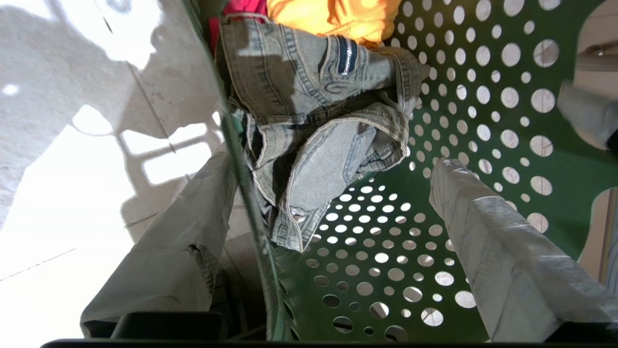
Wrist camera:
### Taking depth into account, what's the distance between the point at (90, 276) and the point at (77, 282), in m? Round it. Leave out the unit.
0.02

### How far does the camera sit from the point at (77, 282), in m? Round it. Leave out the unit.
0.48

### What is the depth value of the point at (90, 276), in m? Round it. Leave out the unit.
0.48

